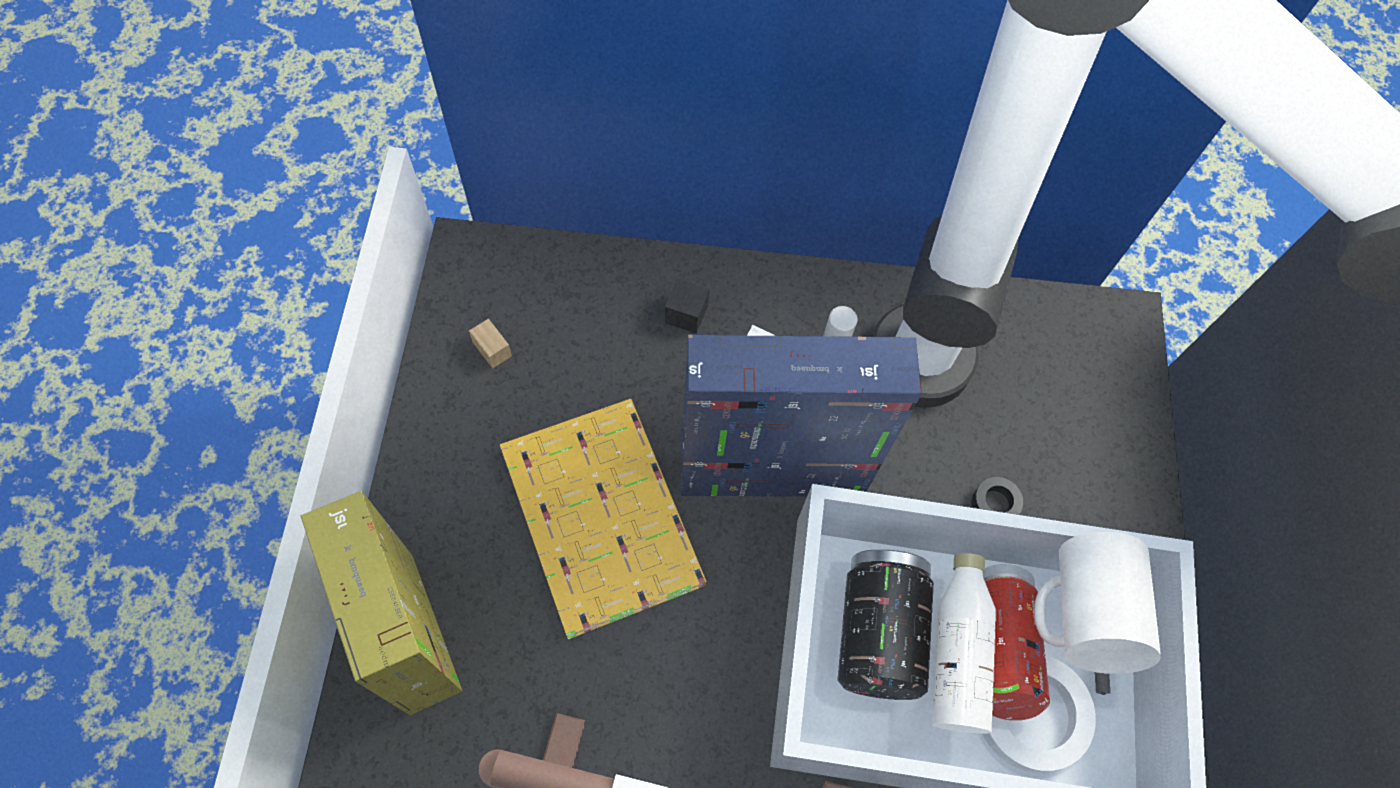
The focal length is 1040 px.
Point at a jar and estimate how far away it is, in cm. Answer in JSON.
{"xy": [887, 625], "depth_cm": 101.6}
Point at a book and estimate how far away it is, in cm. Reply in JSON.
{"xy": [601, 518], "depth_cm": 112.6}
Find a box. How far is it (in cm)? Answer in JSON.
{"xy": [792, 411], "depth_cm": 94.5}
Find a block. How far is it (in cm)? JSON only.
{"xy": [686, 305], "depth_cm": 121.2}
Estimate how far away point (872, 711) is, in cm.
106.8
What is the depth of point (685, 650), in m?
1.089
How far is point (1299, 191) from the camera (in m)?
2.348
